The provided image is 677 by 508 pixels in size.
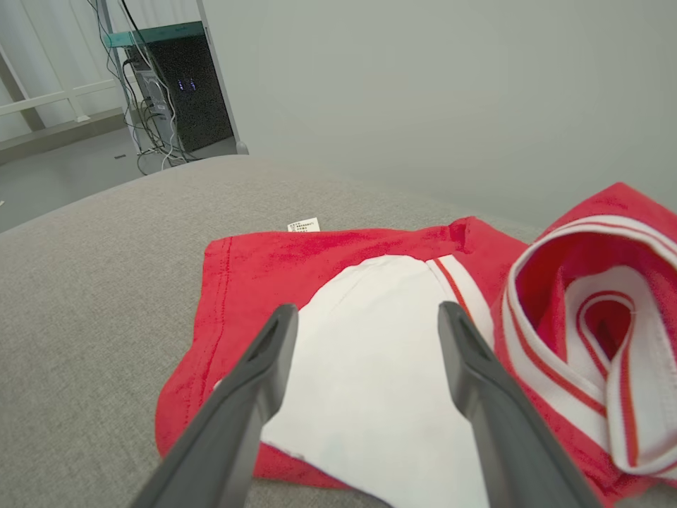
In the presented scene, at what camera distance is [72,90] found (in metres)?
1.978

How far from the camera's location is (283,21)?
2.353 feet

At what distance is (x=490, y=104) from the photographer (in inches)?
20.47

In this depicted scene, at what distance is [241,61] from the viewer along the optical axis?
33.74 inches

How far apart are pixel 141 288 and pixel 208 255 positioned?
0.169 ft

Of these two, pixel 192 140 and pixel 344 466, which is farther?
pixel 192 140

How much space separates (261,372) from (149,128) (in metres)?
1.856

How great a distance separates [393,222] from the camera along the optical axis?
0.304 metres

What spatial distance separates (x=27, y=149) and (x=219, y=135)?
3.494 feet

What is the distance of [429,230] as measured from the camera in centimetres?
26.2

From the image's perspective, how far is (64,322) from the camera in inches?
9.34

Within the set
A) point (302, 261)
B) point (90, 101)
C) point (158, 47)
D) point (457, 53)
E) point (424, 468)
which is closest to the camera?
point (424, 468)

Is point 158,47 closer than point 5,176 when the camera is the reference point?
Yes

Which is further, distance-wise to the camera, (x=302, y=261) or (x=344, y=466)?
(x=302, y=261)

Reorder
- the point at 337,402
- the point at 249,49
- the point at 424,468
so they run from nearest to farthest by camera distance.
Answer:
the point at 424,468 → the point at 337,402 → the point at 249,49

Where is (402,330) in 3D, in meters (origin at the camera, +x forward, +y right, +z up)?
(0.168, 0.031, -0.038)

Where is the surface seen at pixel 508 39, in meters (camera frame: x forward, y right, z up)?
(0.466, 0.227, 0.287)

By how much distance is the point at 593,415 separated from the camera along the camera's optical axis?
4.20 inches

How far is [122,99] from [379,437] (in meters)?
1.872

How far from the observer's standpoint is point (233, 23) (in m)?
0.816

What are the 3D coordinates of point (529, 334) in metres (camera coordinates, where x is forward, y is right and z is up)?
(0.120, 0.069, -0.029)

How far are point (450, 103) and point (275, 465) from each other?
57.6 centimetres

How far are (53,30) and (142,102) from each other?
0.765 meters
